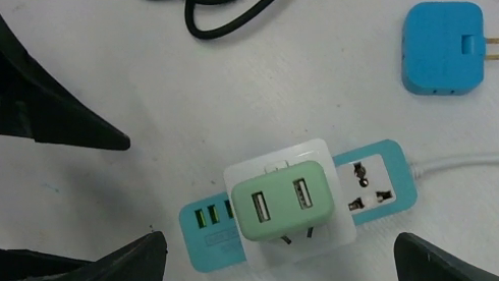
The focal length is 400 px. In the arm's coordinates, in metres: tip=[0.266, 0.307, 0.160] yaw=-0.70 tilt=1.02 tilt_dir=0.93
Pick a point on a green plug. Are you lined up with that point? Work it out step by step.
Green plug: at (287, 201)
Spot straight below the gripper: (283, 243)
Error right in the image ≈ 0.002 m
Error up in the image ≈ 0.016 m
Image right, in the arm's axes = (cos(yaw), sin(yaw)) = (cos(-0.70), sin(-0.70)) = (0.765, -0.644)
Image up, in the arm's axes = (-sin(yaw), cos(yaw)) = (0.644, 0.765)
Move = error right × image right + error up × image up = 0.002 × (0.765, -0.644) + 0.016 × (0.644, 0.765) = (0.012, 0.011) m
New position = tip + move = (0.266, 0.307) + (0.012, 0.011) = (0.278, 0.318) m
Length of the move = √(0.012² + 0.011²) = 0.016 m
Lined up (within 0.02 m)? 0.016 < 0.02, so yes
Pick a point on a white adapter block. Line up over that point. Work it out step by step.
White adapter block: at (337, 233)
Spot straight below the gripper: (283, 243)
Error right in the image ≈ 0.025 m
Error up in the image ≈ 0.006 m
Image right, in the arm's axes = (cos(yaw), sin(yaw)) = (cos(-0.70), sin(-0.70)) = (0.765, -0.644)
Image up, in the arm's axes = (-sin(yaw), cos(yaw)) = (0.644, 0.765)
Move = error right × image right + error up × image up = 0.025 × (0.765, -0.644) + 0.006 × (0.644, 0.765) = (0.023, -0.012) m
New position = tip + move = (0.266, 0.307) + (0.023, -0.012) = (0.289, 0.295) m
Length of the move = √(0.023² + (-0.012)²) = 0.026 m
Lined up already (within 0.02 m)? 0.026 ≥ 0.02, so no
